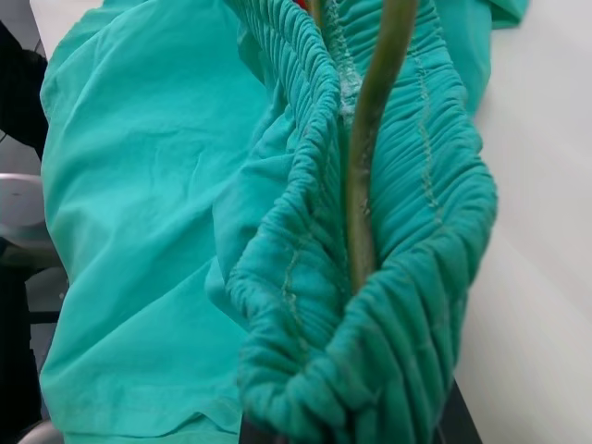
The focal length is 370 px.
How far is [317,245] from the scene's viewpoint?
7.4cm

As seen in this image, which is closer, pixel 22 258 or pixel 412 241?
pixel 412 241

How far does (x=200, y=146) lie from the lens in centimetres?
15.7

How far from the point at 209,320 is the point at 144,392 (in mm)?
31

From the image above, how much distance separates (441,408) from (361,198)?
1.63 inches

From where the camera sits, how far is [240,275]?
71 millimetres

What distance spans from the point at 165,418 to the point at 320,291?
77mm

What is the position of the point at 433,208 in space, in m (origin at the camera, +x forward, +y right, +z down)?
(0.076, 0.029, -0.003)

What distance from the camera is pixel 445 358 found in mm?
63

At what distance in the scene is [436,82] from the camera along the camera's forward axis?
0.088m

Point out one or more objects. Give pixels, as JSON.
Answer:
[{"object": "wire", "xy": [366, 157]}, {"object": "gathered band", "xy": [305, 138]}]

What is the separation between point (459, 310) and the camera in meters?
0.069

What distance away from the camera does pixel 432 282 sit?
2.51 inches

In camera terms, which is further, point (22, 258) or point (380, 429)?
point (22, 258)

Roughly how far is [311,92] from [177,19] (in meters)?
0.139

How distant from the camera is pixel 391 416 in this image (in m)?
0.057

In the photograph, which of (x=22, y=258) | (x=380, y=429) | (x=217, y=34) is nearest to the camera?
(x=380, y=429)

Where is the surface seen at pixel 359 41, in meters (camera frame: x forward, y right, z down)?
(0.105, 0.020, -0.052)
